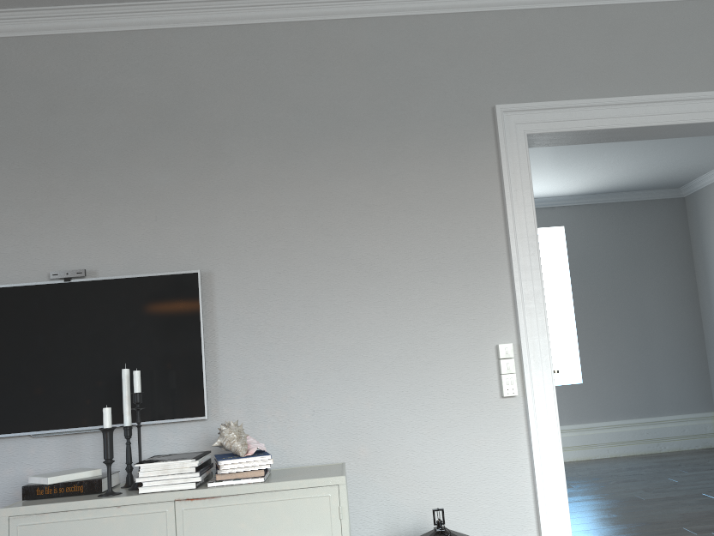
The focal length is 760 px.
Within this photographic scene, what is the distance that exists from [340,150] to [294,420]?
1.16m

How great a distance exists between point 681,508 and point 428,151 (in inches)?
130

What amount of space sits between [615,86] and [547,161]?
3.17m

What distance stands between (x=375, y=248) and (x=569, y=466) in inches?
197

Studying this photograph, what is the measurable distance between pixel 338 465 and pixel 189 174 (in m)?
1.36

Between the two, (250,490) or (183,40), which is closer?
(250,490)

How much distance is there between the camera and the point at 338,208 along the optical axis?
128 inches

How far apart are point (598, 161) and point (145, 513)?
5240mm

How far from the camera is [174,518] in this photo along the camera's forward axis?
2.58 metres

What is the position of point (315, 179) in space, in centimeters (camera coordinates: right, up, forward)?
(-18, 38, 327)

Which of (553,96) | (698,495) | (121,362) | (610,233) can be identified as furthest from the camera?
(610,233)

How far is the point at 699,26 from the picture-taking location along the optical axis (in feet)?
11.1

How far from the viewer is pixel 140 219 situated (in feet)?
10.6

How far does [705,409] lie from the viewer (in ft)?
25.6

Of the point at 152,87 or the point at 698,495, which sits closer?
the point at 152,87

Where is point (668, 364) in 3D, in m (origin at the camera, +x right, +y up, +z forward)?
(3.26, -1.02, 7.85)

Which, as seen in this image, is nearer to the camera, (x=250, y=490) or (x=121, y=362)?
(x=250, y=490)

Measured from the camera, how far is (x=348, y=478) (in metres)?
3.11

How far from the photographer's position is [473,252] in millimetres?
3242

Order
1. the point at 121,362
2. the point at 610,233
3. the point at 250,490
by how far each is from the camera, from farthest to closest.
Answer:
the point at 610,233 > the point at 121,362 > the point at 250,490

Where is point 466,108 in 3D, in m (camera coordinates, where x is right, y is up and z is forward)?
(0.48, 0.70, 3.33)

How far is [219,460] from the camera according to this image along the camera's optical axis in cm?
264

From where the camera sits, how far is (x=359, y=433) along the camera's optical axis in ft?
10.3
